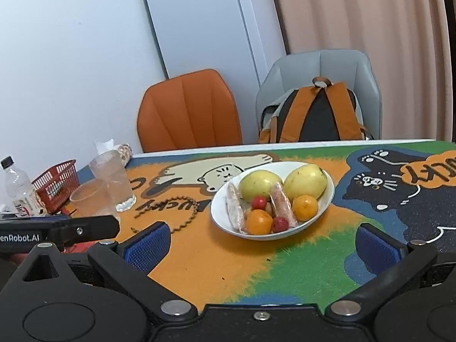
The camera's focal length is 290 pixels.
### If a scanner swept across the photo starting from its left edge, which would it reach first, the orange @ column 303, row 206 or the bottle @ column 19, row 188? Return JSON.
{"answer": "the bottle"}

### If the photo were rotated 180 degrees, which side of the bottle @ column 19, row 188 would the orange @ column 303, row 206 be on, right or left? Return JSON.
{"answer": "left"}

